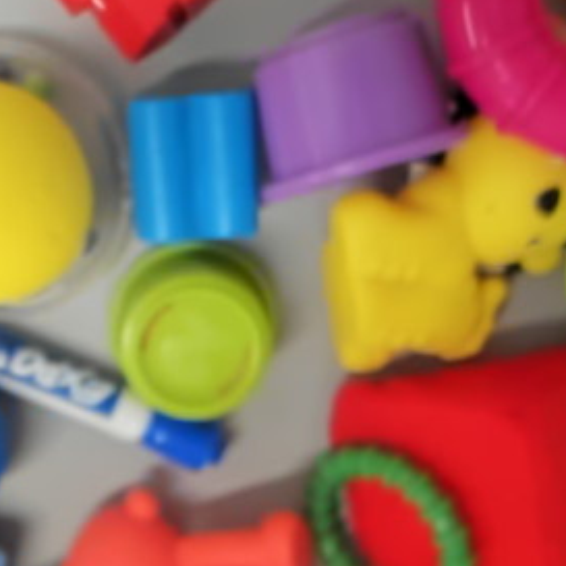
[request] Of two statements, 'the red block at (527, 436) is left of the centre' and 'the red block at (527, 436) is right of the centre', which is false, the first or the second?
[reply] the first
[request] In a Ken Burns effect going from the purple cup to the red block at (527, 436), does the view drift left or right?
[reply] right
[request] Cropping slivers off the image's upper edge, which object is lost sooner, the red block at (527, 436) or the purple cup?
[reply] the purple cup
